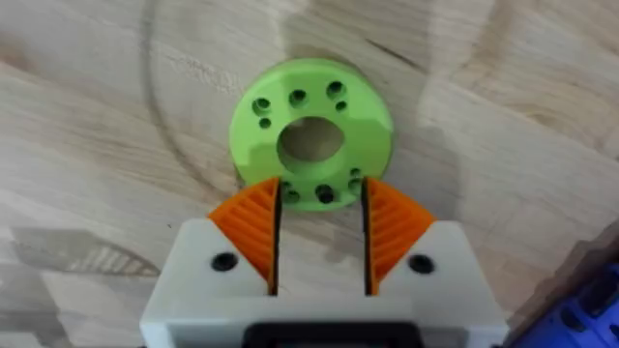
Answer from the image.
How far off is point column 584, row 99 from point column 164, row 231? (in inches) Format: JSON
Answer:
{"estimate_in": 10.7}
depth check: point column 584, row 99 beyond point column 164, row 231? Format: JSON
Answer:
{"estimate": false}
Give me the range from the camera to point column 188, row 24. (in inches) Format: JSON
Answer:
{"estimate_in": 7.0}
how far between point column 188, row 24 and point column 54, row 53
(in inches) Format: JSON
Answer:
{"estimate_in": 2.9}
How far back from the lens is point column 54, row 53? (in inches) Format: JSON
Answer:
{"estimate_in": 7.3}
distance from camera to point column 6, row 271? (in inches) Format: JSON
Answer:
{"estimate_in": 10.6}
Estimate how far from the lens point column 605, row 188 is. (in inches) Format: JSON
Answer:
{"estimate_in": 8.8}
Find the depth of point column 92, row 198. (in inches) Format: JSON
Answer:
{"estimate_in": 9.2}
